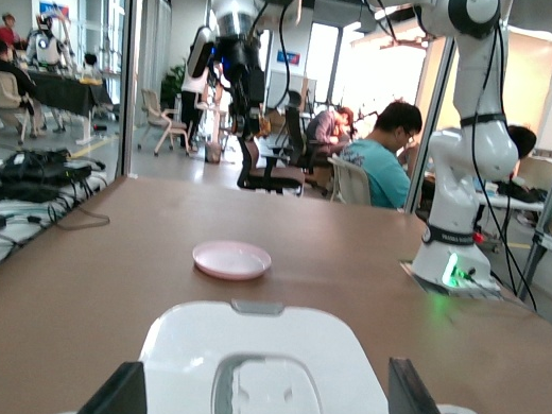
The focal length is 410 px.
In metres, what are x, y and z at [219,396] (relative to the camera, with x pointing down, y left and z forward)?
(0.169, 0.050, 0.367)

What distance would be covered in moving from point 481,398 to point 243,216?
2.952 ft

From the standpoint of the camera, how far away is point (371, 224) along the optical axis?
4.893ft

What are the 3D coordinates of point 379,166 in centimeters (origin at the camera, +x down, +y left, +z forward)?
(-19.8, -50.4, 197.8)

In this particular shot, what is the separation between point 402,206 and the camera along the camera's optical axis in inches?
74.91

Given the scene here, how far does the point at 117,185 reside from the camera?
1.473 meters

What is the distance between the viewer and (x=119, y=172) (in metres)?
1.534

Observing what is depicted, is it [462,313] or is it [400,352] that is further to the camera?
[462,313]

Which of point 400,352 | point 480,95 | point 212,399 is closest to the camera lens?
point 212,399

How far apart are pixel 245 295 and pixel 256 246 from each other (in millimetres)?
279

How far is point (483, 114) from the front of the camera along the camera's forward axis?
86.3 centimetres

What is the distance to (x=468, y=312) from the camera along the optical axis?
91.3cm

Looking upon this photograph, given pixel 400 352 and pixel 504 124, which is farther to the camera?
pixel 504 124

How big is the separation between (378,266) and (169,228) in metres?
0.587

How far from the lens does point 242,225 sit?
1274 mm

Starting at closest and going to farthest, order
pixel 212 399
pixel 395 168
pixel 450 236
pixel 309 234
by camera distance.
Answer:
pixel 212 399
pixel 450 236
pixel 309 234
pixel 395 168

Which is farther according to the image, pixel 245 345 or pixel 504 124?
pixel 504 124

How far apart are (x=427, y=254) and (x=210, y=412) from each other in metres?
0.827

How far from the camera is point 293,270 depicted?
100.7cm

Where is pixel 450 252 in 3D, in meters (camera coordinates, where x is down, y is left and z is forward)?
(0.113, -0.436, 1.002)

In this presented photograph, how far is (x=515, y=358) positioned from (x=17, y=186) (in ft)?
4.249

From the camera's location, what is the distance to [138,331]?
0.685 m

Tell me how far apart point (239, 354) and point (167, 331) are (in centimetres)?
8.4
